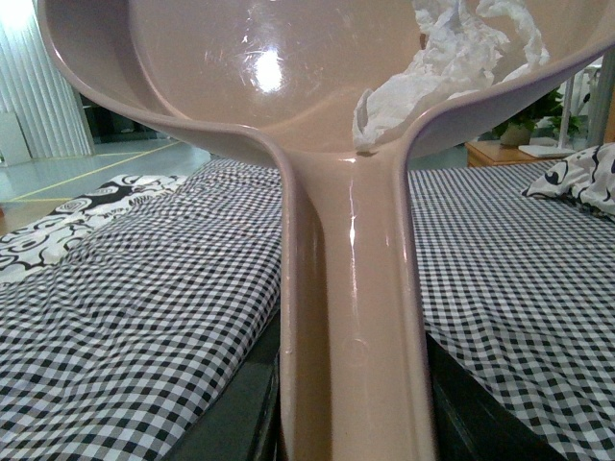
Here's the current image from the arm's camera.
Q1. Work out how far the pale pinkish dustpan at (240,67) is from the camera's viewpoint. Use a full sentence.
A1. In this image, the depth of the pale pinkish dustpan at (240,67) is roughly 181 mm.

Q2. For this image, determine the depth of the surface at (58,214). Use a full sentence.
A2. The photo places the surface at (58,214) at a depth of 1268 mm.

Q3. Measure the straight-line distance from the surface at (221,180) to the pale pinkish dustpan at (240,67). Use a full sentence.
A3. The surface at (221,180) and the pale pinkish dustpan at (240,67) are 1171 mm apart.

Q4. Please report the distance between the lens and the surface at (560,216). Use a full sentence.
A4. The distance between the lens and the surface at (560,216) is 1026 mm.

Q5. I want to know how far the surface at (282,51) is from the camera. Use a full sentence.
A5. The camera is separated from the surface at (282,51) by 178 mm.

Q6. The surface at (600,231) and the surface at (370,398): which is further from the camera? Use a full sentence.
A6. Of the pair the surface at (600,231) and the surface at (370,398), the one farther out is the surface at (600,231).

